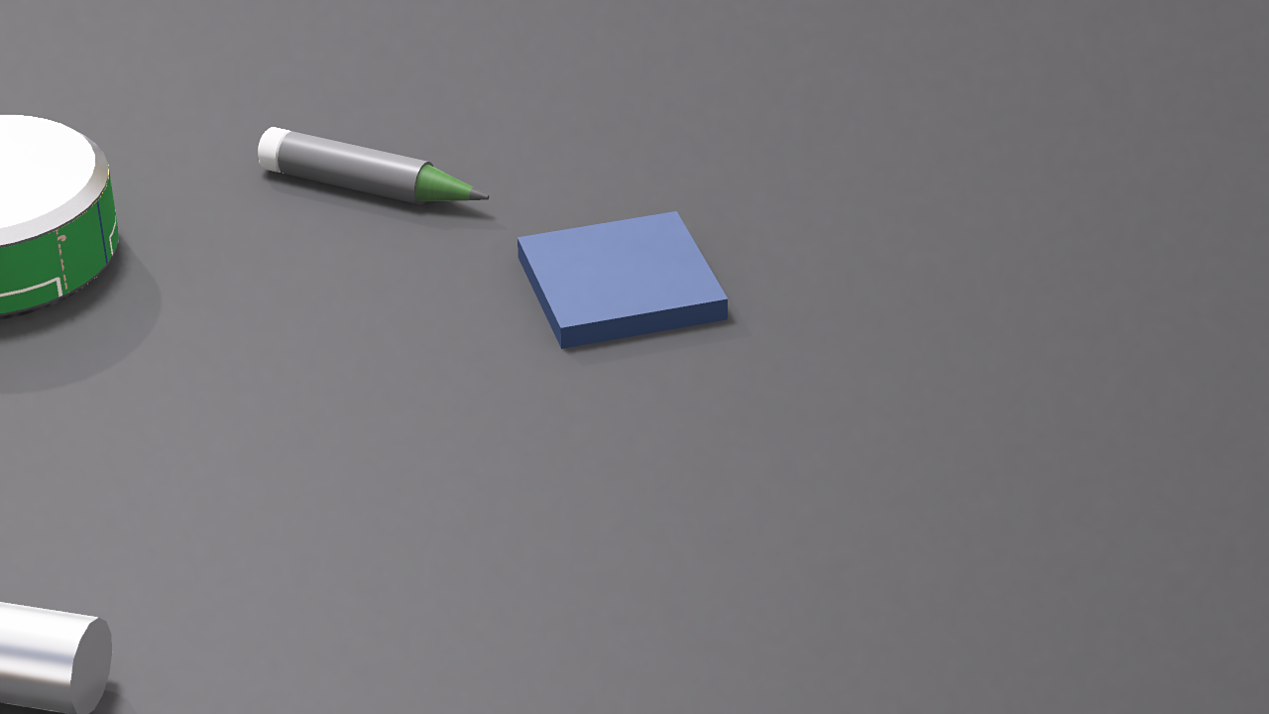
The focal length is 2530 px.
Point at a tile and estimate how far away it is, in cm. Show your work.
Position in the image: (621, 280)
Edge pixels: (536, 293), (706, 263)
Size in the image = √((706 − 536)² + (293 − 263)²) = 173 px
Actual size ≈ 5.9 cm
Distance from the camera = focal length × actual size ÷ size in the image = 2530 × 5.9 ÷ 173 = 86.3 cm
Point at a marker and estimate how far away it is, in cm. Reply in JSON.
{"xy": [360, 169], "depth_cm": 89.7}
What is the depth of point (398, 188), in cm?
89.3
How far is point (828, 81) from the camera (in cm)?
97.1
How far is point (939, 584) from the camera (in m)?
0.729
